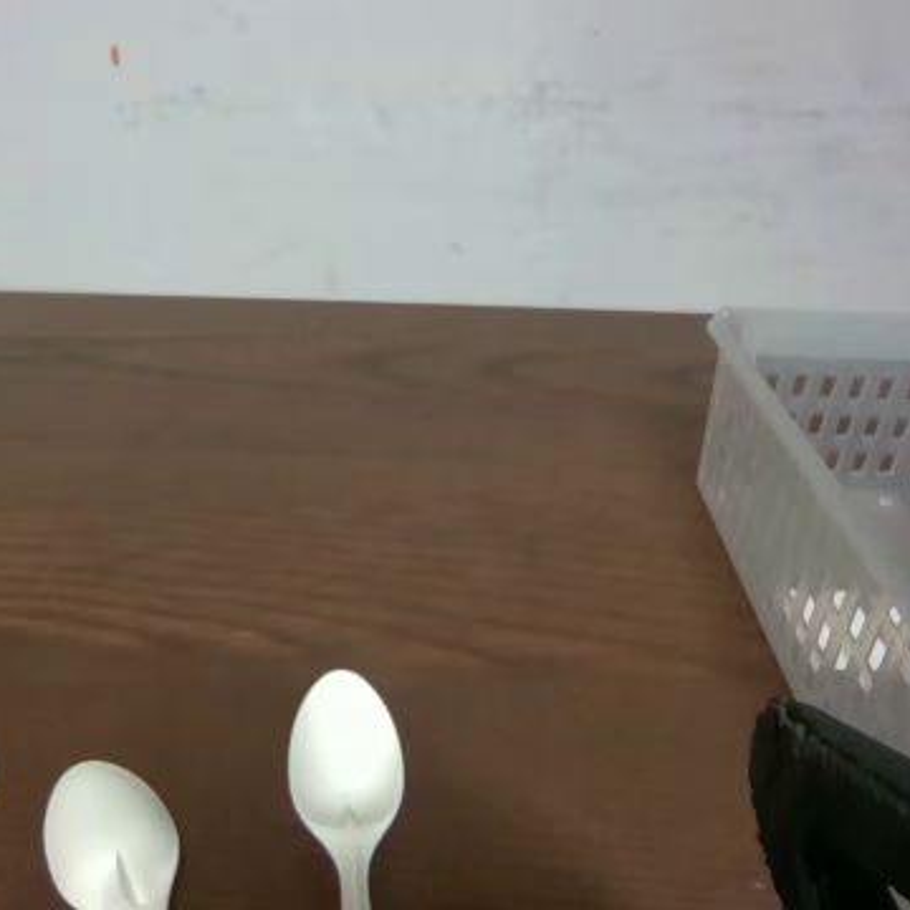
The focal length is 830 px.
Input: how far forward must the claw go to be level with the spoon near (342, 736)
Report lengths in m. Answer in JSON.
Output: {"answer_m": 0.132}
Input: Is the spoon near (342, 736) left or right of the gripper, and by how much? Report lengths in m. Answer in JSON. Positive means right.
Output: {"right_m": -0.005}
